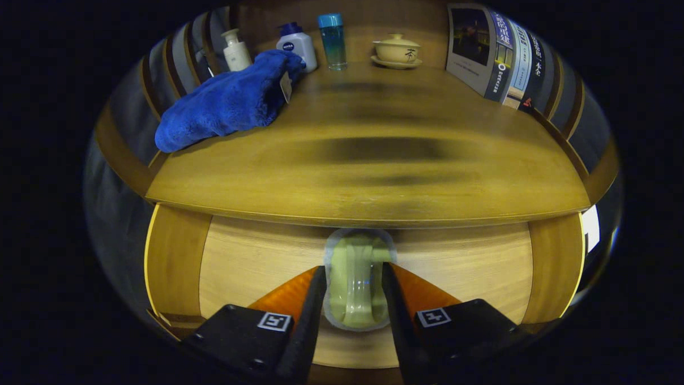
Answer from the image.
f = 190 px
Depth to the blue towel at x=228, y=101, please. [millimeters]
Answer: 123 mm.
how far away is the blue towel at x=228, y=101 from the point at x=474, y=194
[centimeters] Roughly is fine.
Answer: 21 cm.
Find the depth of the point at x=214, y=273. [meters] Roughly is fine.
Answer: 0.20 m.
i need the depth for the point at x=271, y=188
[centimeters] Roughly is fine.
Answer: 12 cm.
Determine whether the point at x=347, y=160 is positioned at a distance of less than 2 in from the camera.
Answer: Nope.
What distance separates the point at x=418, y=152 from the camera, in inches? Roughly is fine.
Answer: 5 in.
